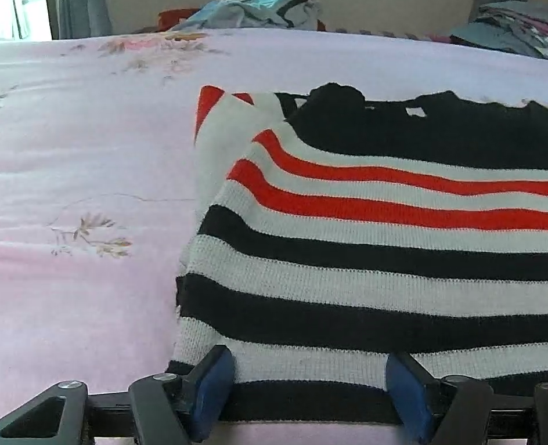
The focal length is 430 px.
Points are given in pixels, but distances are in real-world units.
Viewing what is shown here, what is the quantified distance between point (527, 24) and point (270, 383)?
4.550ft

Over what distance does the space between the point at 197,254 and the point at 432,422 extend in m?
0.12

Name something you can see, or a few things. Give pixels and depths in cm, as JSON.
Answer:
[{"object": "pink floral bedspread", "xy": [20, 214], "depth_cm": 23.8}, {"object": "striped knit sweater", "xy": [457, 254], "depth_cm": 19.8}]

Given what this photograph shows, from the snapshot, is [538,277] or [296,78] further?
[296,78]

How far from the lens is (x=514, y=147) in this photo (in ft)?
1.01

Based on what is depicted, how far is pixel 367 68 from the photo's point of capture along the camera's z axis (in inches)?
17.47

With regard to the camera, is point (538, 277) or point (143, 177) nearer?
point (538, 277)

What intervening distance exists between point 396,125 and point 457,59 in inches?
10.77

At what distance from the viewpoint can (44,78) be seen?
0.43 m

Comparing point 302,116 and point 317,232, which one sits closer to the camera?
point 317,232

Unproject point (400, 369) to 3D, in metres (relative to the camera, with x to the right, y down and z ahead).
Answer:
(0.039, 0.045, 0.126)

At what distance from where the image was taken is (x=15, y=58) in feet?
1.60

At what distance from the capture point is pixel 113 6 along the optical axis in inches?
66.21

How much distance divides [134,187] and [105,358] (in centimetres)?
12.3

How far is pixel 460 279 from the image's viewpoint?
0.19 m

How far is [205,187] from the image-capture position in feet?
0.82

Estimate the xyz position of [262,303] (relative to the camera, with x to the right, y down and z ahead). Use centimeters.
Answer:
(-0.5, 3.3, 17.8)

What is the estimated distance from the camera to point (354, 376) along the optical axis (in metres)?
0.16
